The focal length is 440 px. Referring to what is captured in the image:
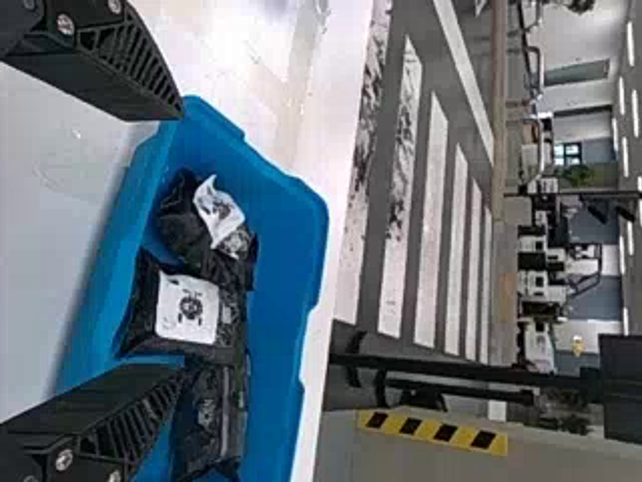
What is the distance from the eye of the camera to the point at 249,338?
0.486m

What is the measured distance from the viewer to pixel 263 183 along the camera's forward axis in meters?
0.442

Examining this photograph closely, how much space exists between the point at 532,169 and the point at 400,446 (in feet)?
26.541

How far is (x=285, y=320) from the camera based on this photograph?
0.480m

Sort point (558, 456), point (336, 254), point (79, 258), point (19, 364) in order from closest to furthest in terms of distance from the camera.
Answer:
point (19, 364), point (79, 258), point (336, 254), point (558, 456)

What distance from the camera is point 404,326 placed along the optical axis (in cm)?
312.7

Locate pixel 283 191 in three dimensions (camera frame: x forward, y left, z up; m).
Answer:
(0.461, 0.038, 0.052)

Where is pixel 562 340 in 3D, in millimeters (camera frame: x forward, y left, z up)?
(10182, -5838, -2400)

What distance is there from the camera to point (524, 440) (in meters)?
2.009

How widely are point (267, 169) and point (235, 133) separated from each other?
59 mm

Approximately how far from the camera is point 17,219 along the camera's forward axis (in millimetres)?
298

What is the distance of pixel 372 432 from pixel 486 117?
5434 millimetres

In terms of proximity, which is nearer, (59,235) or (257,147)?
(59,235)

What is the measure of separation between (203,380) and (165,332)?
0.077 m

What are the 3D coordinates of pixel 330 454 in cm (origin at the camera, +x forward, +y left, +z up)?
(213.4, -4.6, -104.9)

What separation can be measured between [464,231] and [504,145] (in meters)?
2.780

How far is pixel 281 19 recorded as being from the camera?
0.571 metres

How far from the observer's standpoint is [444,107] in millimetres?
4192

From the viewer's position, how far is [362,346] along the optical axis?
246.6 centimetres

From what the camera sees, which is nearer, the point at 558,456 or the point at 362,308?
the point at 558,456

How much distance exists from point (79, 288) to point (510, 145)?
8232 mm

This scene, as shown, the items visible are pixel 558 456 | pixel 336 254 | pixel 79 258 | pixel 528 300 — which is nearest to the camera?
pixel 79 258

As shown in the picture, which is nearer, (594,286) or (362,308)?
(362,308)
